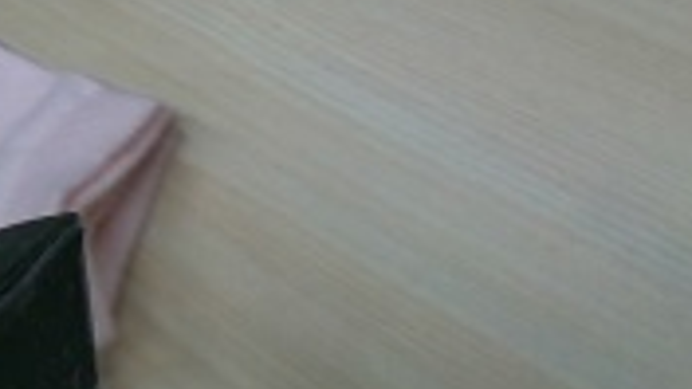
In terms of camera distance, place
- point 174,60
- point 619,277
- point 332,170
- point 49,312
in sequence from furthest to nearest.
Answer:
point 174,60 → point 332,170 → point 619,277 → point 49,312

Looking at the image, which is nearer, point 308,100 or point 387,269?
point 387,269

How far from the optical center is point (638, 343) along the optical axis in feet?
0.542

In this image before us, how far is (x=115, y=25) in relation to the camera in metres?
0.221

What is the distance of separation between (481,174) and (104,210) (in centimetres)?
8.6

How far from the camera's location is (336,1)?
0.699 feet

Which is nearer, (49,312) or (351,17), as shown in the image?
(49,312)

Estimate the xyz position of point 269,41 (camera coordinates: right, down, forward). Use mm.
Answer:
(-19, -38, 211)

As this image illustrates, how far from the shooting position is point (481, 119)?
0.192 m

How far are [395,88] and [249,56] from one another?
37 millimetres

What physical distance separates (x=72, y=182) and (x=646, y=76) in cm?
13.3

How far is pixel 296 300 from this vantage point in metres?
0.181

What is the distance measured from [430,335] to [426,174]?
0.120 ft

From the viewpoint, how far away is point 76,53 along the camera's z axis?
8.63 inches

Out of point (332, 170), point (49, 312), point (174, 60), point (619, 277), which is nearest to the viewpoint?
point (49, 312)

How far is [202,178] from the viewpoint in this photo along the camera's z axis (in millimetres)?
197

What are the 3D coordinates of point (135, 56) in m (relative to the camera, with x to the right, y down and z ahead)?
(-0.052, -0.034, 0.216)

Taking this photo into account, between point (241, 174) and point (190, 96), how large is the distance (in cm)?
2.6

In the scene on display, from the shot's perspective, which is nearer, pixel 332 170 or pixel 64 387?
pixel 64 387

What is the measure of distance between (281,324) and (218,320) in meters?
0.014

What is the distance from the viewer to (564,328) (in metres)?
0.169

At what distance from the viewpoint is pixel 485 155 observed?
0.188m

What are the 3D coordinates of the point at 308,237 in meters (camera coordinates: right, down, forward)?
(-0.008, 0.009, 0.186)
